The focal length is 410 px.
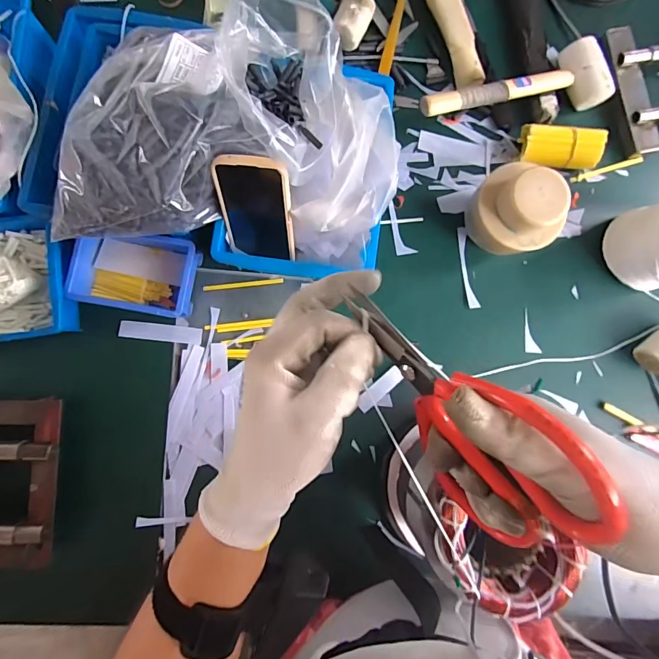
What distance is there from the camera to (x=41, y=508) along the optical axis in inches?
19.81

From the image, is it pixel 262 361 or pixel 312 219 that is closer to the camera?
pixel 262 361

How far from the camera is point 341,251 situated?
51.9 centimetres

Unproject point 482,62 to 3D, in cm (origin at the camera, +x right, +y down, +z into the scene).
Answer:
(23.2, -40.8, 59.3)

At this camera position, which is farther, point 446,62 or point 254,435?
point 446,62

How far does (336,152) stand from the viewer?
0.470 meters

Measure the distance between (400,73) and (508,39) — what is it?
0.619 feet

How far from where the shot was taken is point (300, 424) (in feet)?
0.708

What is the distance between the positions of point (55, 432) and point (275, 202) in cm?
39.9

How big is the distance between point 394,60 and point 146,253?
0.464 meters

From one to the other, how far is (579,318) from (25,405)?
0.778 meters

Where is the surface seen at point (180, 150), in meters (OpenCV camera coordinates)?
(-0.152, -0.183, 0.396)

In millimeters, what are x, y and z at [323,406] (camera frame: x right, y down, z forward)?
(-3, 38, 214)

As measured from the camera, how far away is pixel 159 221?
441mm

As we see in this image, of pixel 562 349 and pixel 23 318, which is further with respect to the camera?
pixel 562 349

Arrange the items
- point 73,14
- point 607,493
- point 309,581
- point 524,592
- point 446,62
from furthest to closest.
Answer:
point 446,62
point 73,14
point 524,592
point 309,581
point 607,493

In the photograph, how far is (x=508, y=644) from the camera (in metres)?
0.389

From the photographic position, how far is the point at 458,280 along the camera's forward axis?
59.7 centimetres

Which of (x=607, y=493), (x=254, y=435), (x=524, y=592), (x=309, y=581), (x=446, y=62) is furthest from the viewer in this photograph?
(x=446, y=62)

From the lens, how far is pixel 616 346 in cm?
62.2

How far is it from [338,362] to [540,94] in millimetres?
601

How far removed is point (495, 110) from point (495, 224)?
0.716ft

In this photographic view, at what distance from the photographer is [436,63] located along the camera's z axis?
597 millimetres
